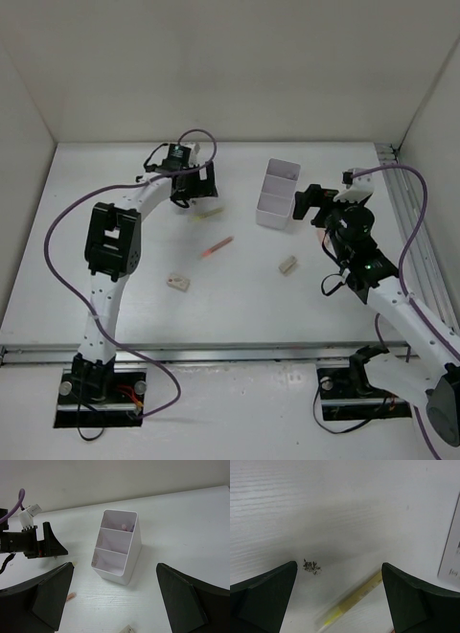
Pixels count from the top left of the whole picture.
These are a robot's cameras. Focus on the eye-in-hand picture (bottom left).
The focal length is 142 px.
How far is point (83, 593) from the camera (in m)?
0.405
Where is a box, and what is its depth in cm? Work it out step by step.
Pixel: (117, 548)
Opposite edges: (96, 540), (140, 551)
Size in the image = sqrt((140 - 96)**2 + (551 - 540)**2) = 45 px
Physical size ~ 13.3 cm
Distance = focal length * physical size / size in the image = 142 * 13.3 / 45 = 42.0 cm
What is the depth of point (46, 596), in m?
0.095
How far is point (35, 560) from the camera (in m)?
0.532
